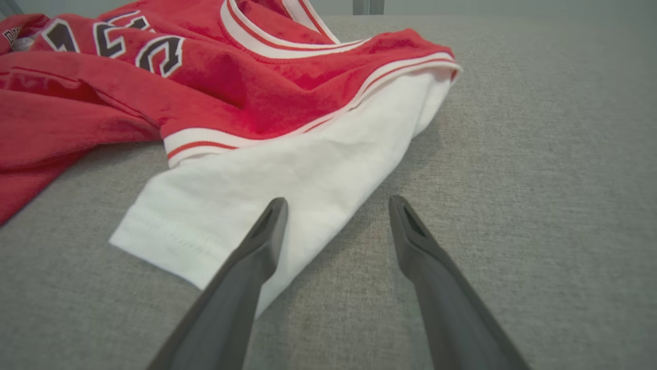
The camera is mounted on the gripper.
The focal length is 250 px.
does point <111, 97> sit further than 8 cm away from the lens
Yes.
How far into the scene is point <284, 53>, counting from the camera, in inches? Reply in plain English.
Point <284, 53> sits 7.0 in from the camera.
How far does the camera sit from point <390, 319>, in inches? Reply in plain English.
Relative to the camera, point <390, 319> sits at a depth of 3.8 in.
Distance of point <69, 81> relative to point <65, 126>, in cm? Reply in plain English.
In the real scene, point <65, 126> and point <69, 81> are separated by 3.1 cm, point to point.
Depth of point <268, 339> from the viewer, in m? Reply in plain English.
The camera sees point <268, 339> at a depth of 0.097 m.
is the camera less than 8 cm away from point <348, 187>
No.
